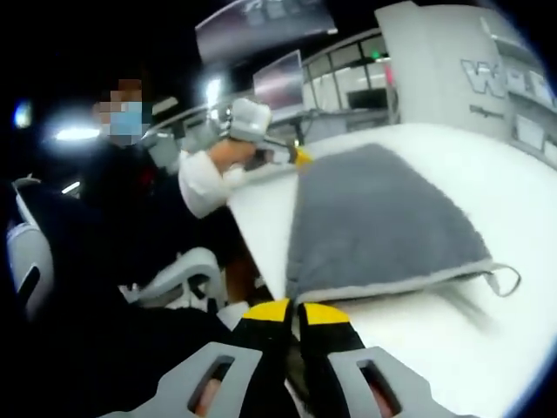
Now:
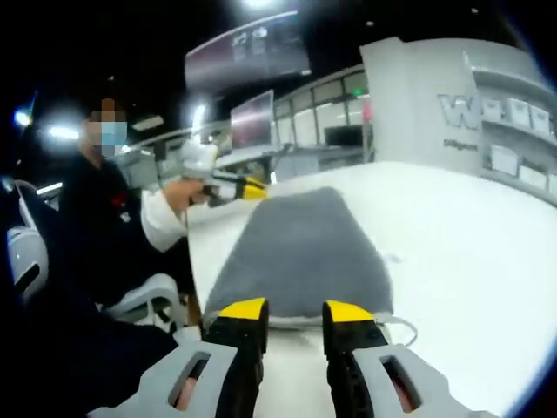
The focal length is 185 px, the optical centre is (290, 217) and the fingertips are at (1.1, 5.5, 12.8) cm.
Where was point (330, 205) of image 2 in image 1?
[385, 159]
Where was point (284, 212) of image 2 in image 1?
[338, 169]
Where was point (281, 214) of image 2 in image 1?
[337, 172]
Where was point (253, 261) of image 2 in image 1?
[328, 218]
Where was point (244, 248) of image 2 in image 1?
[310, 210]
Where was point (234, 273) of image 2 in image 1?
[308, 233]
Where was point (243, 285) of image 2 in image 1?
[322, 247]
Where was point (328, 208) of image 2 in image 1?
[385, 163]
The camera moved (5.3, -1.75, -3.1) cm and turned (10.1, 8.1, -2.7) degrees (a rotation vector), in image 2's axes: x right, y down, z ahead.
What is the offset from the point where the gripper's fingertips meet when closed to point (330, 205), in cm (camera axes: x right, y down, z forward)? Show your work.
Same point in image 1: (385, 159)
Lens distortion: too large to triangulate
Depth ≈ 34.0 cm
Right of the camera = (x − centre x) × depth / focal length = (330 − 290) × 34.0 / 185 = 7.4 cm
Down from the camera = (y − centre y) × depth / focal length = (205 − 217) × 34.0 / 185 = -2.2 cm
Offset = (right, down, depth) − fingertips = (7.4, -2.2, 34.0) − (1.1, 5.5, 12.8) = (6.3, -7.7, 21.2) cm
Between the fingers? no
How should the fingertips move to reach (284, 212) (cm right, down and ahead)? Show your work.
Same point in image 1: (338, 169)
Lens distortion: too large to triangulate
Depth ≈ 34.7 cm
Right of the camera = (x − centre x) × depth / focal length = (284 − 290) × 34.7 / 185 = -1.1 cm
Down from the camera = (y − centre y) × depth / focal length = (212 − 217) × 34.7 / 185 = -0.9 cm
Offset = (right, down, depth) − fingertips = (-1.1, -0.9, 34.7) − (1.1, 5.5, 12.8) = (-2.2, -6.4, 21.9) cm
Between the fingers? no
